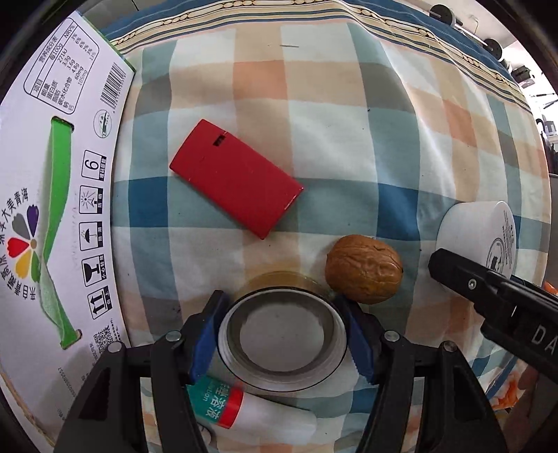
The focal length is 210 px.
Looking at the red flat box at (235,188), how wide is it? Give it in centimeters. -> 3.2
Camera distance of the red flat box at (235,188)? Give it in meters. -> 0.100
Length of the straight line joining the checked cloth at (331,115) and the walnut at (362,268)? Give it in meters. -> 0.077
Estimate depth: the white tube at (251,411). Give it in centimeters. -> 10.1
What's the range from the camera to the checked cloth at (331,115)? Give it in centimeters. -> 9.5
